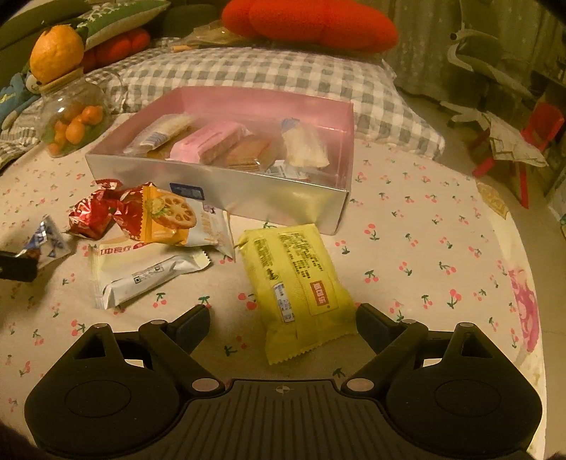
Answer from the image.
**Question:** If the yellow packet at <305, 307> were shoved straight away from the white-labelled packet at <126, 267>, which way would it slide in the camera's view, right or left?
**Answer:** right

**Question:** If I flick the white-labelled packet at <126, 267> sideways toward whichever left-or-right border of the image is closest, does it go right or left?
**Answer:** left

